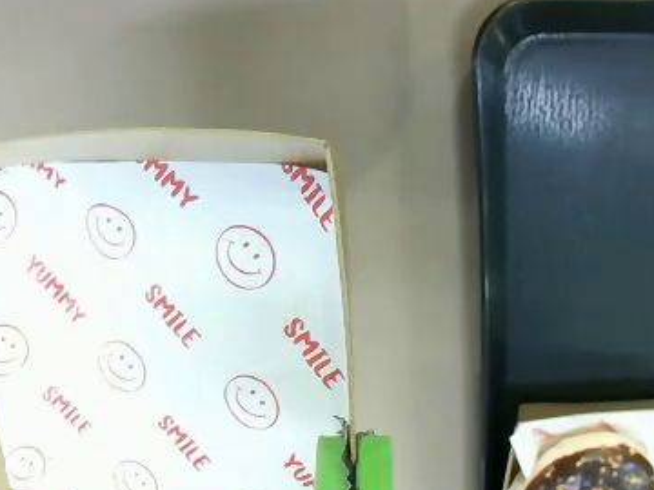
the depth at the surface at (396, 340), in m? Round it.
About 0.38 m from the camera.
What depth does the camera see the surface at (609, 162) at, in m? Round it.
Approximately 0.33 m.
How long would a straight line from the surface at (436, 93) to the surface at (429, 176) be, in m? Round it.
My estimate is 0.04 m.
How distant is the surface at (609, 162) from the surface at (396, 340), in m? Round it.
Looks like 0.16 m.
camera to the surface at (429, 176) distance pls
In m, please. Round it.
Looks like 0.34 m.
